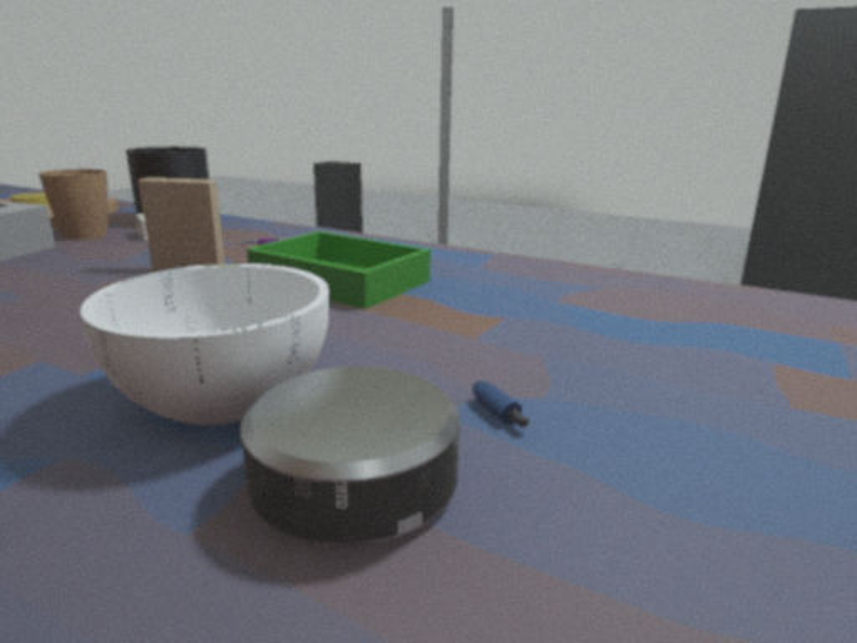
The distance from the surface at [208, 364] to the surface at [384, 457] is 94 millimetres.
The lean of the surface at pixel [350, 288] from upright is 0 degrees.
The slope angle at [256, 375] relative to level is 74 degrees.
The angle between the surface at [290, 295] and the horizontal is 83 degrees.
